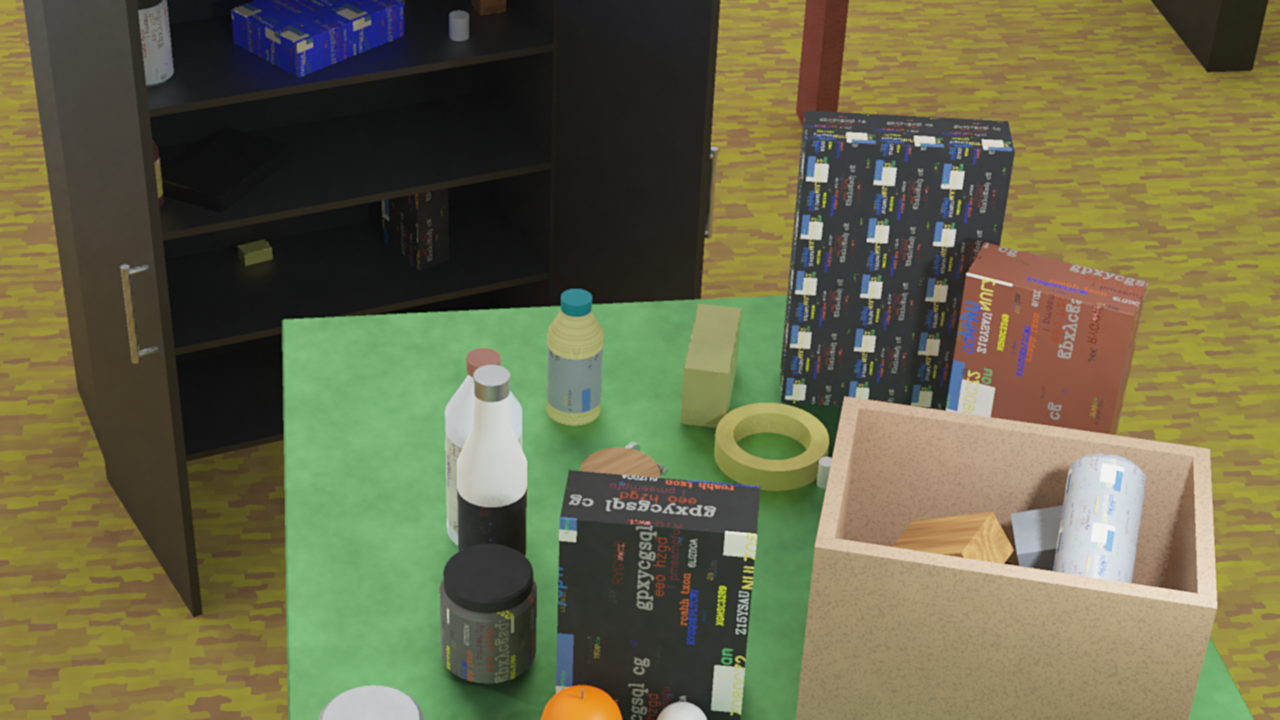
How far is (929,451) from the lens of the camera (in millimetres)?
1764

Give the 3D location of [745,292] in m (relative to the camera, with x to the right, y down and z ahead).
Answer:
(0.190, -0.121, 3.798)

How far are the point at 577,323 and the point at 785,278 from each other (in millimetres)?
1844

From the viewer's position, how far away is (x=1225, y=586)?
3.182 meters

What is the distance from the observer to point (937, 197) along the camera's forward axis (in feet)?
6.518

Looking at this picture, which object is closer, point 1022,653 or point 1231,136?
point 1022,653

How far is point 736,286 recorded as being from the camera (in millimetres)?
3813

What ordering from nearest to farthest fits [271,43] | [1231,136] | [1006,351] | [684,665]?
[684,665]
[1006,351]
[271,43]
[1231,136]

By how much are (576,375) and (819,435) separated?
0.243 meters

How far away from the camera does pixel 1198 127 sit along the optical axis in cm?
437.9

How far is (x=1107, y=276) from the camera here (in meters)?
1.916

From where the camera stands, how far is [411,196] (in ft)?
10.970

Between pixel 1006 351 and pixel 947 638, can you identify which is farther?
pixel 1006 351

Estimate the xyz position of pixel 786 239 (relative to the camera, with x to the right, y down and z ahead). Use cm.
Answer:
(27.4, -22.6, 395.3)

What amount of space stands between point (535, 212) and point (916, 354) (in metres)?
1.429

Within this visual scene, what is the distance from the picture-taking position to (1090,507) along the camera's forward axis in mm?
1649

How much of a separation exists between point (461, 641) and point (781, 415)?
1.528 feet
